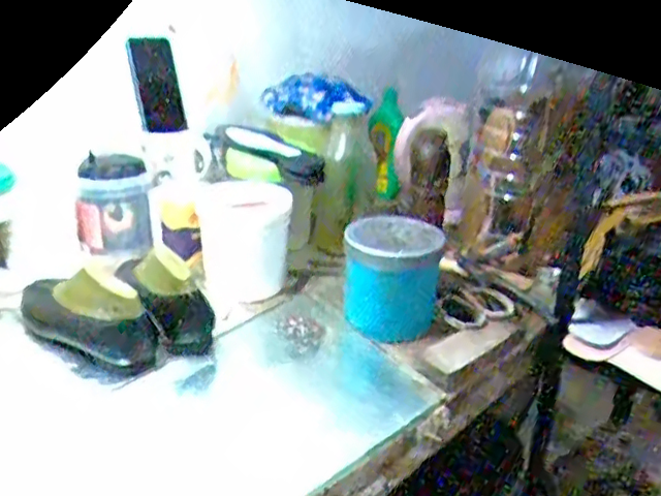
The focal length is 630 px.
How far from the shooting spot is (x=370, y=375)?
744 mm

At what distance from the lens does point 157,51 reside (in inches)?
41.46

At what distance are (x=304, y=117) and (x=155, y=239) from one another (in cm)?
32.8

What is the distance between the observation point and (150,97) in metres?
1.057

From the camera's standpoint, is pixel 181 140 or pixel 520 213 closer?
pixel 520 213

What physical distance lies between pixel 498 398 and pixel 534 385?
57 mm

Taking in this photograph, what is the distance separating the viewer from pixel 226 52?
3.535ft

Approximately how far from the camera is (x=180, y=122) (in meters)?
1.075

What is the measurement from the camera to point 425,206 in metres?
1.111

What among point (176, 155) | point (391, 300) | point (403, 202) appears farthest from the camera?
point (403, 202)

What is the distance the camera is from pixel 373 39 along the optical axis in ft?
3.834

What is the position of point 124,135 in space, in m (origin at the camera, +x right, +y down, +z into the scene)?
(-0.332, -0.181, 1.022)

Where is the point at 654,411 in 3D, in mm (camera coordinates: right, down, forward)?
(410, 207, 802)

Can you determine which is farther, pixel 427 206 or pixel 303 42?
pixel 303 42

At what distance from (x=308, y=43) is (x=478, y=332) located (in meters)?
0.834

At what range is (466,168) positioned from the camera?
1.061m

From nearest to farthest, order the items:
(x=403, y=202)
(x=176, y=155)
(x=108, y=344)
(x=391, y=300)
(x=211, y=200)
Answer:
(x=108, y=344), (x=391, y=300), (x=211, y=200), (x=176, y=155), (x=403, y=202)

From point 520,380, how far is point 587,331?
12.1 cm

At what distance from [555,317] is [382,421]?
335 millimetres

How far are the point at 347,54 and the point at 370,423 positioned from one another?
2.570ft

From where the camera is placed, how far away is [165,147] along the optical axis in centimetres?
106.5

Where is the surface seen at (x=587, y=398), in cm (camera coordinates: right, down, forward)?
(33.8, 19.8, 83.6)

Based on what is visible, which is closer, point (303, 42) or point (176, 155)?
point (176, 155)
